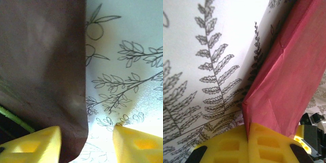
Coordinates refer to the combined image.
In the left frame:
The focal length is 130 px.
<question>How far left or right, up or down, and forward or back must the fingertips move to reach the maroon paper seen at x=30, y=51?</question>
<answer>Left: 1.2 in, up: 2.2 in, back: 0.1 in</answer>
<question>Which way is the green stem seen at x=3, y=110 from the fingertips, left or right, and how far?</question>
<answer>Left: 3.1 in</answer>
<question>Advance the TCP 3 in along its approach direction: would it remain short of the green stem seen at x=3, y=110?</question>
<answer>No</answer>
